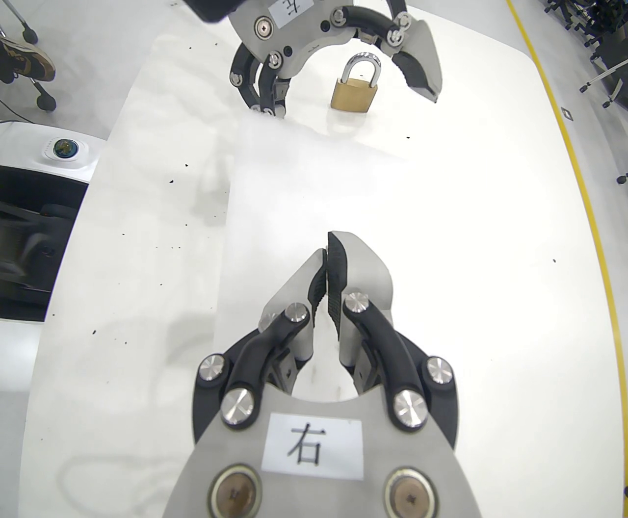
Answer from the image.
| the brass padlock size along longest axis | 6.0 cm |
| the brass padlock width | 4.0 cm |
| the brass padlock camera depth | 25.0 cm |
